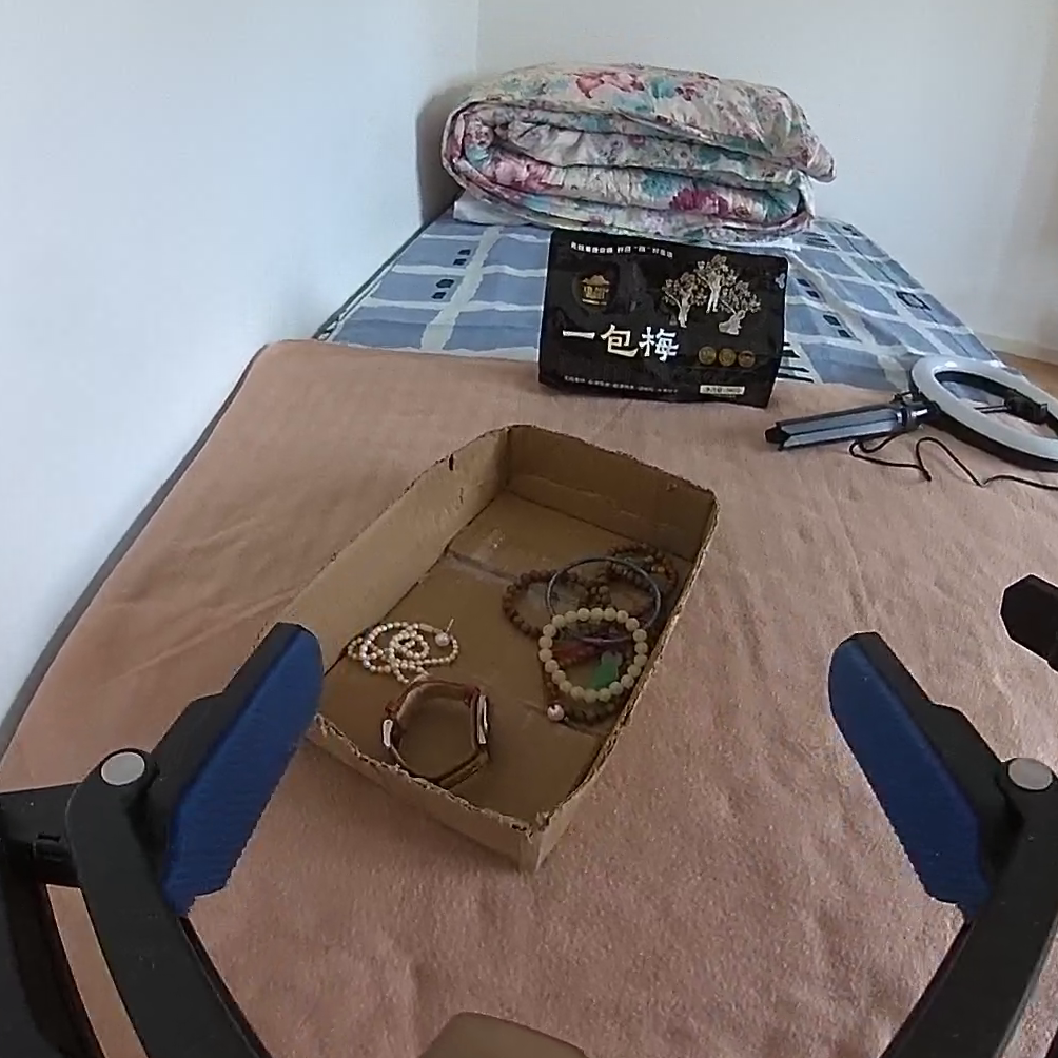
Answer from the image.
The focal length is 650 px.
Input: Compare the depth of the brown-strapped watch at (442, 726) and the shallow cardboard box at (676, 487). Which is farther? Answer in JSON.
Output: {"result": "shallow cardboard box"}
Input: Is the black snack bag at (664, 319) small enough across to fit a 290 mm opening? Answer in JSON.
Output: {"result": true}
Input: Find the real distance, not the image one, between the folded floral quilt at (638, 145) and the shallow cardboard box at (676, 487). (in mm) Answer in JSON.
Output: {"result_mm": 907}
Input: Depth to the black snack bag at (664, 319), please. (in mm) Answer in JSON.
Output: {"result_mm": 604}
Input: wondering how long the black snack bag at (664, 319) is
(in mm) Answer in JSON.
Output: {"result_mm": 236}
